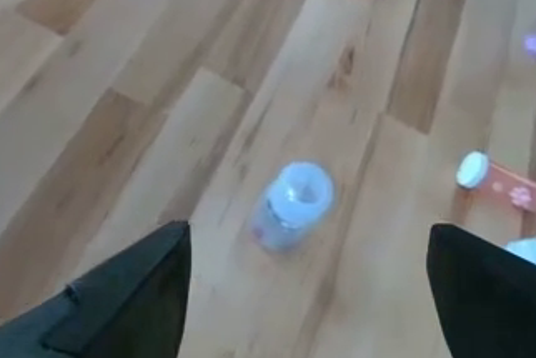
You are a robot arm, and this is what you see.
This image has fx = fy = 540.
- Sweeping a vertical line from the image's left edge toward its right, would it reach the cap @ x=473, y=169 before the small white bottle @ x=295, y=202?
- No
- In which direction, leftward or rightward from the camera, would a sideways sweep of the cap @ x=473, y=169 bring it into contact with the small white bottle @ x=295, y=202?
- Leftward
